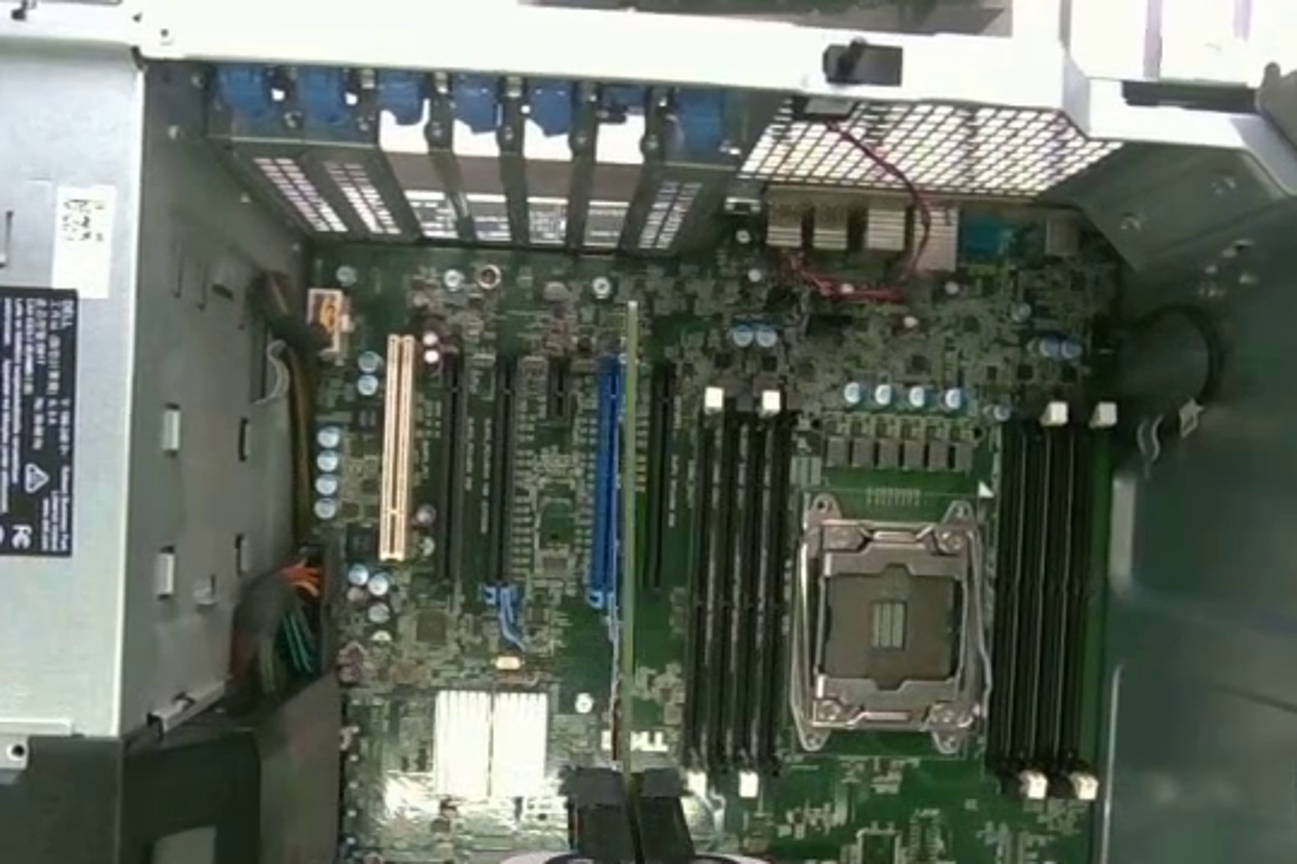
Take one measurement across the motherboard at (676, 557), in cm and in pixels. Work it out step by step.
True size ≈ 30.4 cm
Edge pixels: (325, 543), (1087, 575)
Size in the image = sqrt((1087 - 325)^2 + (575 - 543)^2) = 763 px
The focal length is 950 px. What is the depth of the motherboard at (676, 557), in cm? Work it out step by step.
Depth = focal length * true size / size in the image = 950 * 30.4 / 763 = 37.9 cm
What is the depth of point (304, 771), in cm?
29.9
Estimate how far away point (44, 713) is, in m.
0.227
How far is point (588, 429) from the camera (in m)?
0.377
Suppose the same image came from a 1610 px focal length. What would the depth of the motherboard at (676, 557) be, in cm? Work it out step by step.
Depth = focal length * true size / size in the image = 1610 * 30.4 / 763 = 64.1 cm
